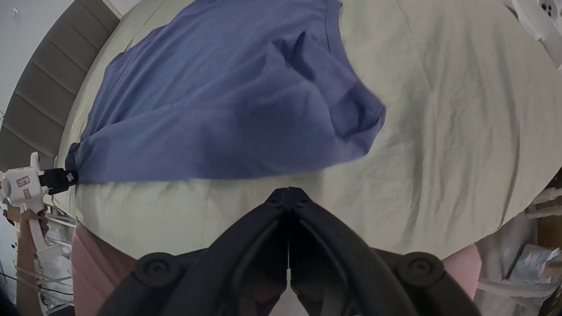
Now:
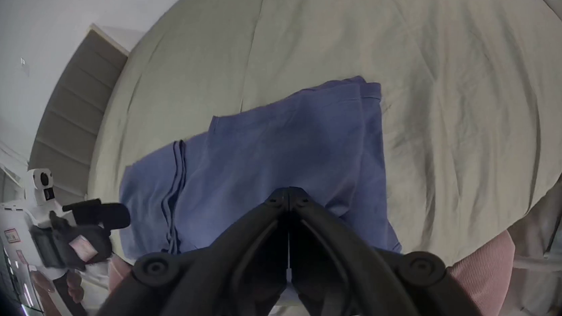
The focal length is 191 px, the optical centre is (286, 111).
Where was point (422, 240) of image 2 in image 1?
[404, 237]
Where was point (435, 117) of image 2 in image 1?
[427, 124]
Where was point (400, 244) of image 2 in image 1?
[383, 239]
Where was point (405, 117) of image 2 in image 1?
[400, 120]
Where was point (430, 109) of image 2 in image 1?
[424, 117]
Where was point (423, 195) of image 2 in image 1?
[409, 195]
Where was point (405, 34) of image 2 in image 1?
[410, 44]
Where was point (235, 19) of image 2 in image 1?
out of view
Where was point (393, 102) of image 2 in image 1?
[391, 104]
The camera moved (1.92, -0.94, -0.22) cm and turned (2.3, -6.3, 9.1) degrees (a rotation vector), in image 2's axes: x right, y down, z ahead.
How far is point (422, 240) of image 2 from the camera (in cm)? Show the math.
Same point in image 1: (404, 237)
Lens distortion: too large to triangulate
Depth by eye ≈ 10.2 cm
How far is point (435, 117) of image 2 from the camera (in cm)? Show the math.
Same point in image 1: (427, 124)
Lens distortion: too large to triangulate
Depth by eye ≈ 13.7 cm
